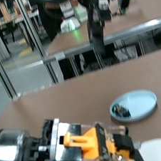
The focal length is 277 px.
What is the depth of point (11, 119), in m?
1.38
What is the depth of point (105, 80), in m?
1.40
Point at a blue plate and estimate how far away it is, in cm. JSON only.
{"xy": [133, 105], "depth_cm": 105.8}
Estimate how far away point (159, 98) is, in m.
1.05
